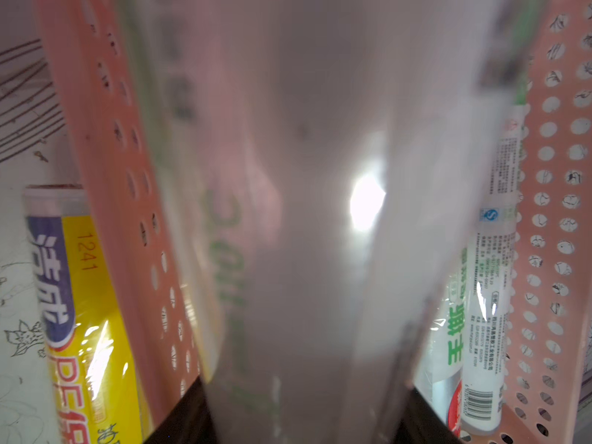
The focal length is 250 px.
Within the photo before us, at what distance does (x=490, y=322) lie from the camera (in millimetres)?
181

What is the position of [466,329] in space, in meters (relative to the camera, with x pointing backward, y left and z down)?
(-0.182, -0.128, 0.075)

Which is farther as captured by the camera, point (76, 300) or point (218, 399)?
point (76, 300)

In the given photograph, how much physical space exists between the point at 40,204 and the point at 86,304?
41 millimetres

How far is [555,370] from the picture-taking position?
0.567 ft

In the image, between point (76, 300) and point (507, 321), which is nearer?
point (76, 300)

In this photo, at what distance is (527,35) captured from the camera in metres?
0.14

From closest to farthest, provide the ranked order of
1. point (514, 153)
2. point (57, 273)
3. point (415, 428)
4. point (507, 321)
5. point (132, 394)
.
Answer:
point (415, 428) < point (57, 273) < point (132, 394) < point (514, 153) < point (507, 321)

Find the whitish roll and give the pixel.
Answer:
[306, 230]

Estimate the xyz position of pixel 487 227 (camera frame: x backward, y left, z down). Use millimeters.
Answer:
(-163, -130, 3)

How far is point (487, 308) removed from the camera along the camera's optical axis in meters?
0.18

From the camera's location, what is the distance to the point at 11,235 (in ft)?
0.42

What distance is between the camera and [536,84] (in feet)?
0.48

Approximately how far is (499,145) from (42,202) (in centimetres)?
23.8

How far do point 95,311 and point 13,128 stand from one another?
0.294 ft

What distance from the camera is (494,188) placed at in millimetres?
157

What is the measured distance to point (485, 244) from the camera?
16.6cm
